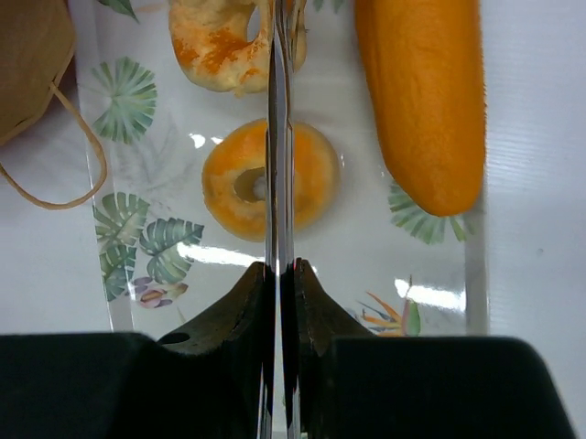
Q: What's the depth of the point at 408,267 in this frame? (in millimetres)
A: Looks like 267mm.
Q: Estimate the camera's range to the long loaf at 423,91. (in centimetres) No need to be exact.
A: It's about 20cm away.
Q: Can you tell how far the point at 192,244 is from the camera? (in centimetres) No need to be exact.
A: The camera is 30cm from the point at 192,244.
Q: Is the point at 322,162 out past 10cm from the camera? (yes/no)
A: yes
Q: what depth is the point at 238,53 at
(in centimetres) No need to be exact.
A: About 18cm.
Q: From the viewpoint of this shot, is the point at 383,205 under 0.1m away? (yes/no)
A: no
